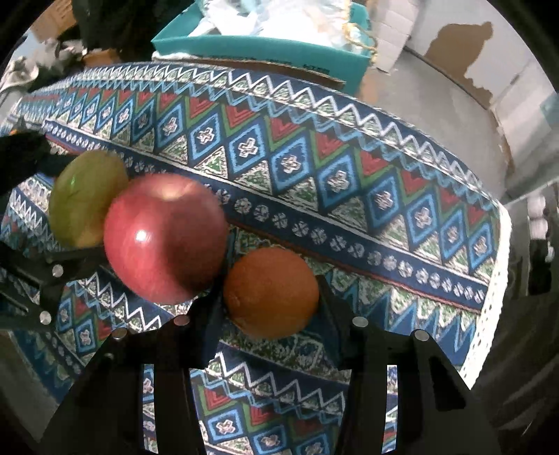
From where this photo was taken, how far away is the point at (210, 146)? It's 0.154 metres away.
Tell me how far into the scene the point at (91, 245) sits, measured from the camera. Around 0.096 metres.
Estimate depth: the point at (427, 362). The point at (427, 362) sits about 0.047 metres away.
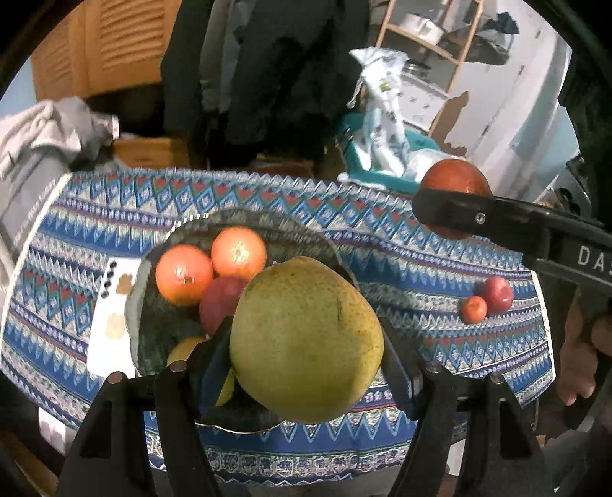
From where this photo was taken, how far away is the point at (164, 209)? It's 0.298 metres away.
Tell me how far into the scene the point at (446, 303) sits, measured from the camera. Around 0.326 metres.
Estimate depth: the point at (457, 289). The point at (457, 289) sits about 0.348 metres away.
